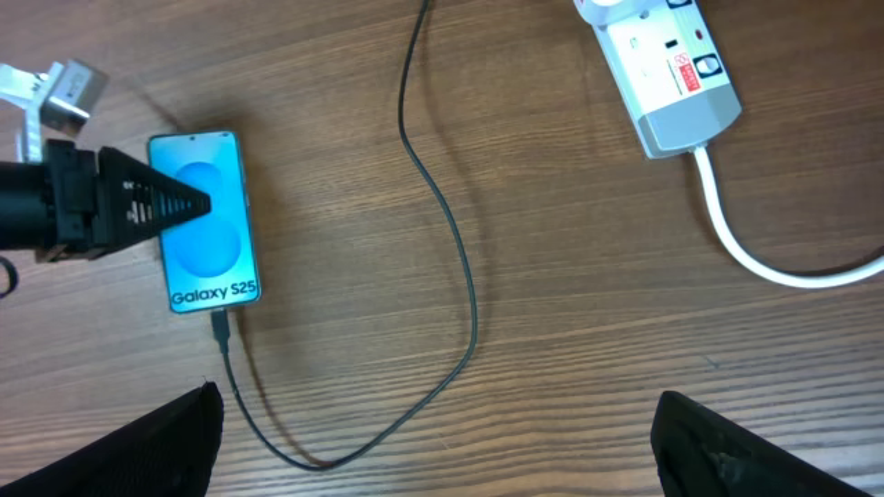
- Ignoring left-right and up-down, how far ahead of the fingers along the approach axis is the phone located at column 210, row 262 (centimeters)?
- 24.3 centimeters
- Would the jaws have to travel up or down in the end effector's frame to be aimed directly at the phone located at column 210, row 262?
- down
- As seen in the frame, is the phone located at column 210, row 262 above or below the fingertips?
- above
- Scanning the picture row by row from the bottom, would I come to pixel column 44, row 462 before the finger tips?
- yes
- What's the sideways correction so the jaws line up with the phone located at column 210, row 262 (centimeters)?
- 18.2 centimeters to the left
